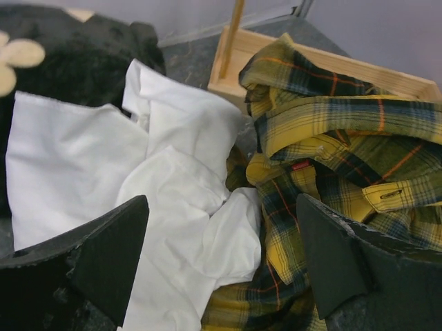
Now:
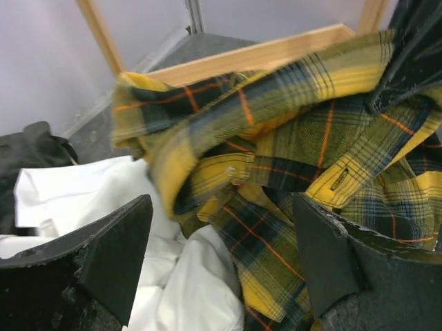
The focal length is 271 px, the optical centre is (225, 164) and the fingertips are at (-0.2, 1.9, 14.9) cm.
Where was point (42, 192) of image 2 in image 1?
[144, 88]
